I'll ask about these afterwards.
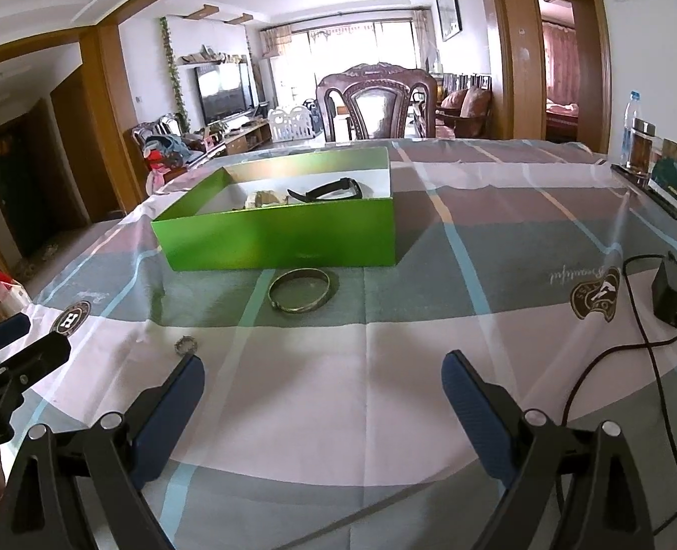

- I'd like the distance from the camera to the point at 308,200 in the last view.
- 0.439 m
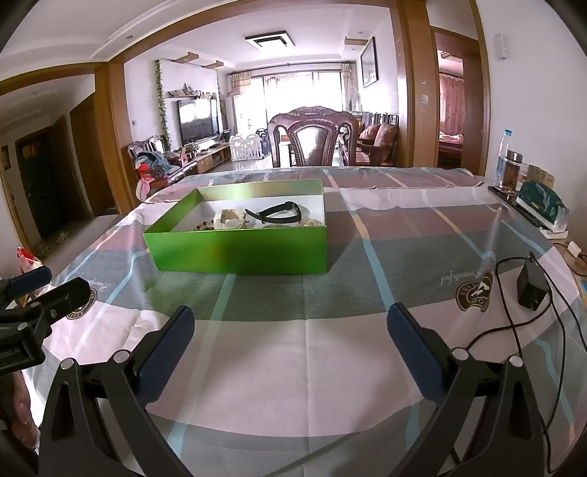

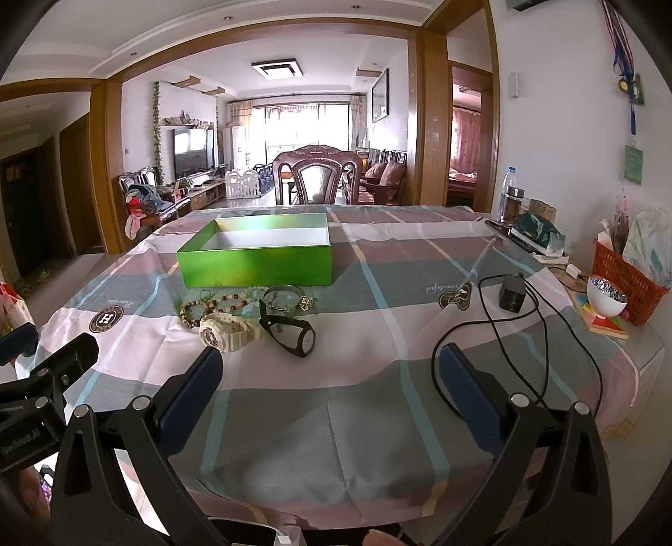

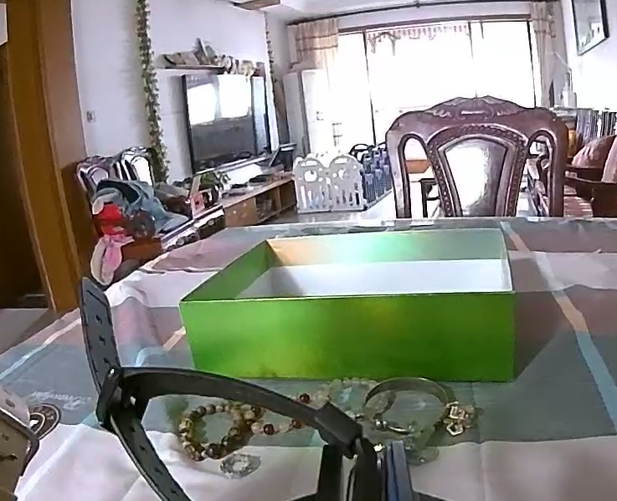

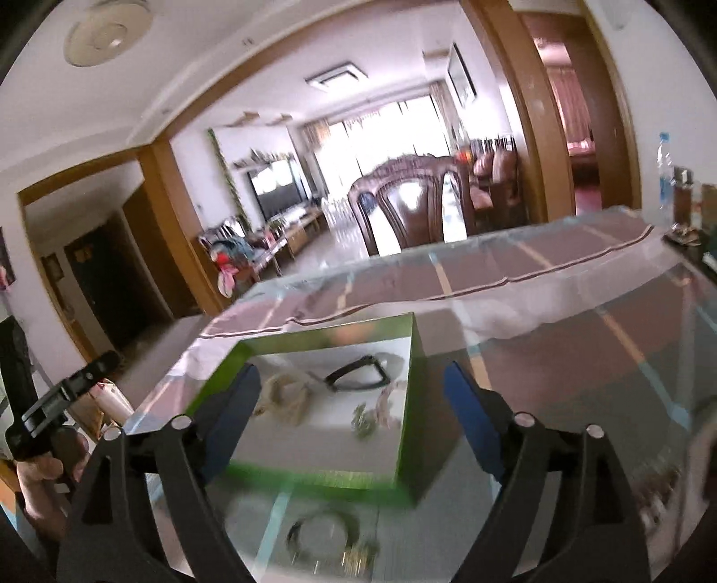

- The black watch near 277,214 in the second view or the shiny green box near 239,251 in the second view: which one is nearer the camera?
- The shiny green box
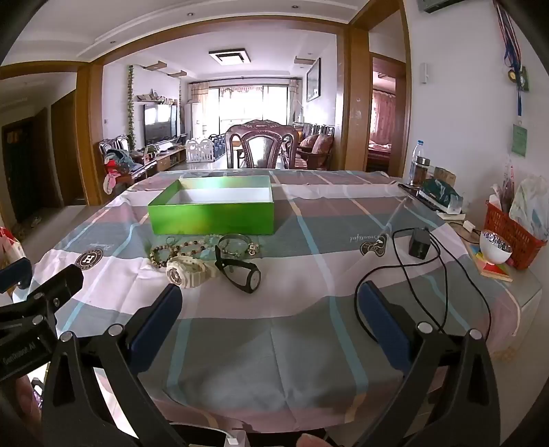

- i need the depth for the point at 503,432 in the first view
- 0.065 m
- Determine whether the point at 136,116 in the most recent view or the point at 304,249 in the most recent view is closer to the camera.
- The point at 304,249 in the most recent view
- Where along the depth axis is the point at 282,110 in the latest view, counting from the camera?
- 5.204 m
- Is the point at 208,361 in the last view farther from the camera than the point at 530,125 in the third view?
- Nope
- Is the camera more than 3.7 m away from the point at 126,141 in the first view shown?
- Nope
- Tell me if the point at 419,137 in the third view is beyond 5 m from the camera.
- Nope
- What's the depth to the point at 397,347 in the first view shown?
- 0.226 m
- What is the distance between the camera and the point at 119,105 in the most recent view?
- 2.588 m
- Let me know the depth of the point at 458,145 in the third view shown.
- 4.498 m
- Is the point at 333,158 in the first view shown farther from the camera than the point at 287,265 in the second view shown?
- Yep
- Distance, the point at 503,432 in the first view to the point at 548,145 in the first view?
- 0.891 m
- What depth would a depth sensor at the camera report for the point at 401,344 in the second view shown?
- 0.089 m
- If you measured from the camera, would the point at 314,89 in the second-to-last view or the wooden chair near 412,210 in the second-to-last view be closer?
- The wooden chair near 412,210 in the second-to-last view
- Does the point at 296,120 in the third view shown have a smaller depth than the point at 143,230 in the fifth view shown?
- Nope
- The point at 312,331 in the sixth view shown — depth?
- 0.239 m
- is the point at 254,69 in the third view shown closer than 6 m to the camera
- Yep
